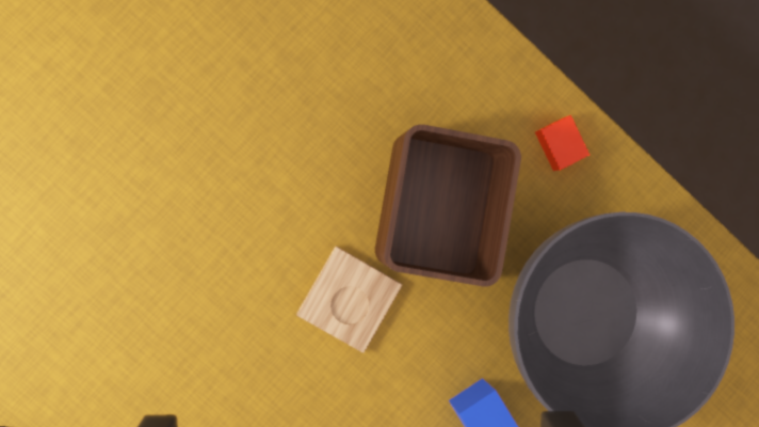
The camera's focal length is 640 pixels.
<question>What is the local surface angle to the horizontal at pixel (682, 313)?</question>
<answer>54°</answer>
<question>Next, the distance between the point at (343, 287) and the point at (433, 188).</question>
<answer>10.7 cm</answer>
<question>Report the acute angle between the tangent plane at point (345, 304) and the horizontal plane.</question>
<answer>0°</answer>
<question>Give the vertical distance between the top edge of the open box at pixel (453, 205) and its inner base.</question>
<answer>5.4 cm</answer>
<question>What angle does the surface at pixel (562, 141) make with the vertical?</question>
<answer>90°</answer>
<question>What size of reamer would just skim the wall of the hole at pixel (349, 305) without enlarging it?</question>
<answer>3.0 cm</answer>
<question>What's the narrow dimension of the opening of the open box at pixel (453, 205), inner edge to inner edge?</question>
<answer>7.9 cm</answer>
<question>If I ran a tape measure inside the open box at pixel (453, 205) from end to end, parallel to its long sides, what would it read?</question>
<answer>9.9 cm</answer>
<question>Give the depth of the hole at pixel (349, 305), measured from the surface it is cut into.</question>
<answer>0.4 cm</answer>
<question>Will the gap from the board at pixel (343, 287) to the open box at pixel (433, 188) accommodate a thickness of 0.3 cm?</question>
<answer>Yep</answer>
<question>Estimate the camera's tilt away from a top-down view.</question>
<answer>7°</answer>
